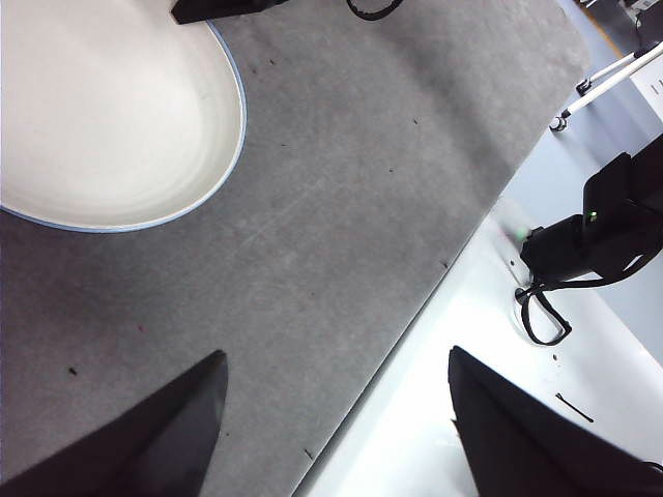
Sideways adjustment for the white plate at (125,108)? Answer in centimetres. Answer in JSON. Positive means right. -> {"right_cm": -14.1}
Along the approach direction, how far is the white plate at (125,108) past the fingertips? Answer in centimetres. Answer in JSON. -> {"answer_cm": 21.8}
